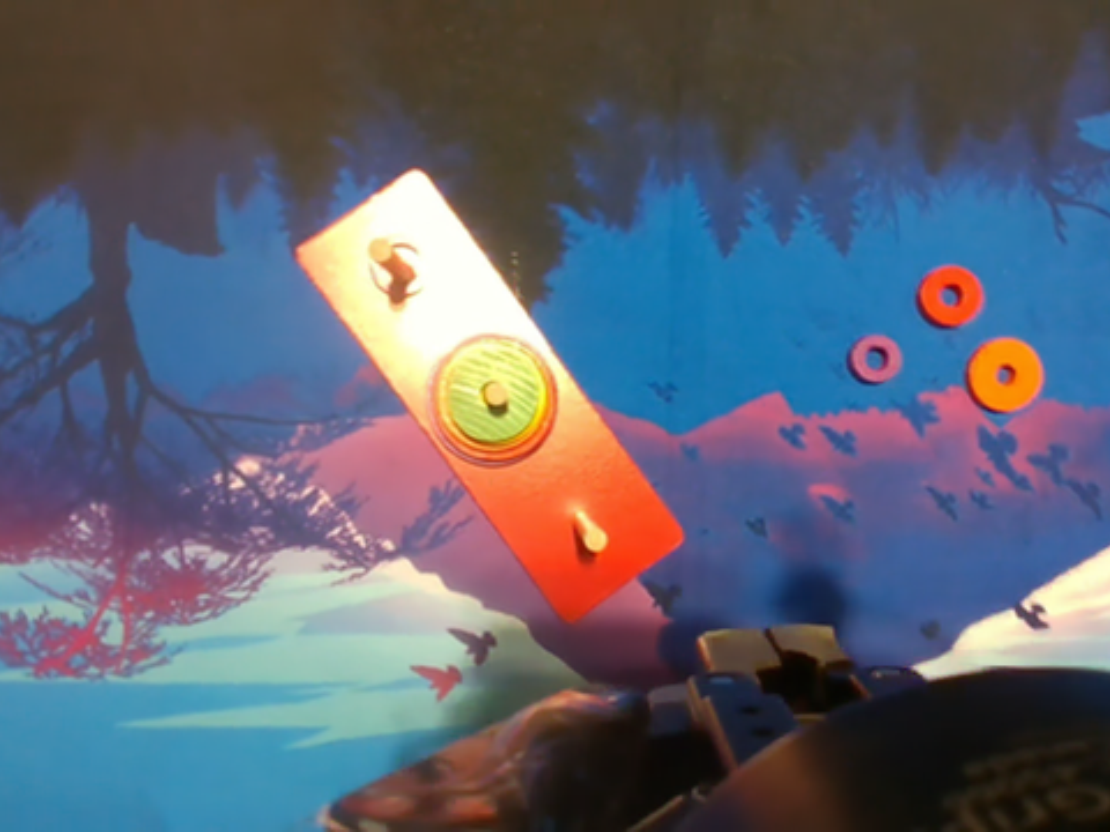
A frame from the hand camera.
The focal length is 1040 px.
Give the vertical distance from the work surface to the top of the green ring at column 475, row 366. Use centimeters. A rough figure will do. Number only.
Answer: 4
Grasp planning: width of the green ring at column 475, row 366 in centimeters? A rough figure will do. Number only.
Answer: 4
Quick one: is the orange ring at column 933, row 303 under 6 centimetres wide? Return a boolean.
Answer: True
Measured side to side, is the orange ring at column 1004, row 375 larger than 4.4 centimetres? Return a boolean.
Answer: False
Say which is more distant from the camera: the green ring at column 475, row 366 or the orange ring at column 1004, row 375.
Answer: orange ring
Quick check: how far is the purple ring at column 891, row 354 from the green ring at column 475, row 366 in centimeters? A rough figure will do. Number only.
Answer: 17
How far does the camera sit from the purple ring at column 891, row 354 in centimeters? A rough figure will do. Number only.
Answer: 42
